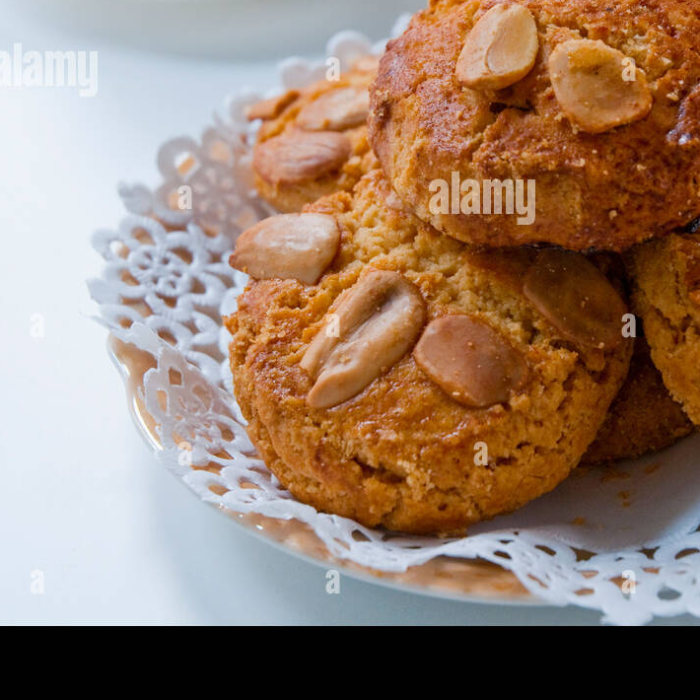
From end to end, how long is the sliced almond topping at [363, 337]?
approximately 25 mm
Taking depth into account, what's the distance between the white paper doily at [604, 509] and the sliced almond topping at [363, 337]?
approximately 47 mm
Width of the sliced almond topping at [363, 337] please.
approximately 13 mm
